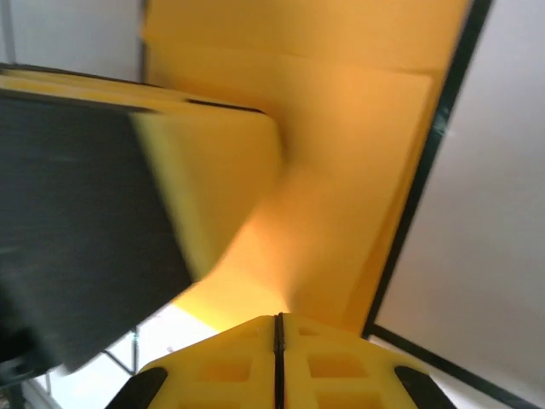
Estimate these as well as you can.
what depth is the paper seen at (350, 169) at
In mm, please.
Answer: Approx. 87 mm.
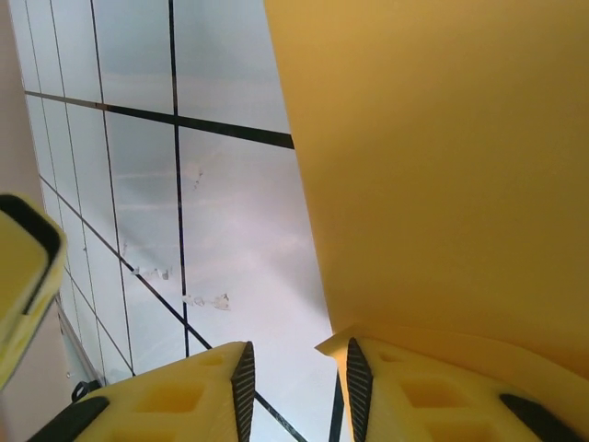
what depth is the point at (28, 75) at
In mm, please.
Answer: Approx. 392 mm.
